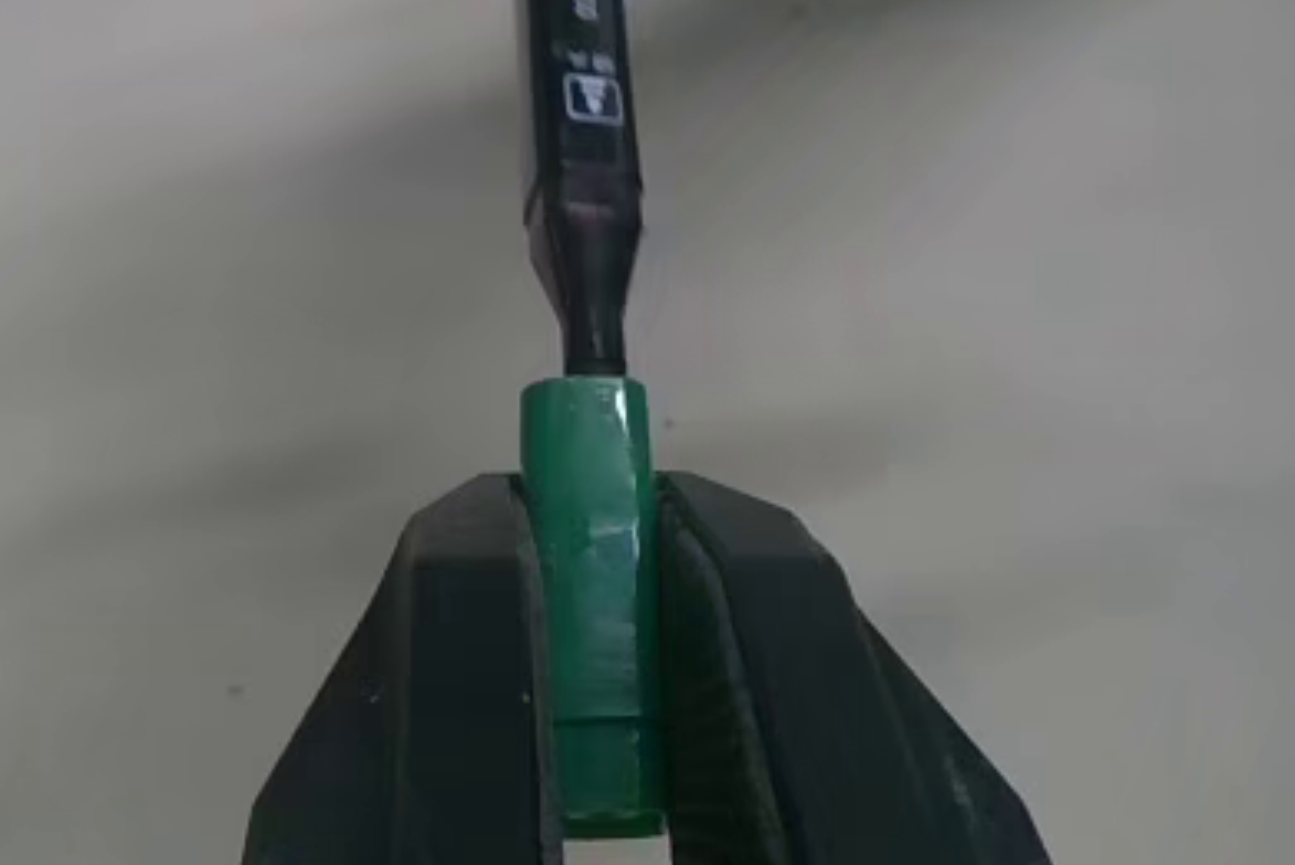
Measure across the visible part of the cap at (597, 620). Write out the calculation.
True size: about 3.3 cm
Opposite edges: (580, 375), (613, 838)
Size in the image = sqrt((613 - 580)^2 + (838 - 375)^2) = 464 px
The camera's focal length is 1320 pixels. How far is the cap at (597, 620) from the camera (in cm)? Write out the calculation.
Distance from the camera = focal length * true size / size in the image = 1320 * 3.3 / 464 = 9.4 cm
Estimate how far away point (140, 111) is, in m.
0.314
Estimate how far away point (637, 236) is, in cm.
11.3
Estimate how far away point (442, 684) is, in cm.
6.9
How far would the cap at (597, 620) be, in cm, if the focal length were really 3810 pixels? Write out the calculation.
Distance from the camera = focal length * true size / size in the image = 3810 * 3.3 / 464 = 27.1 cm
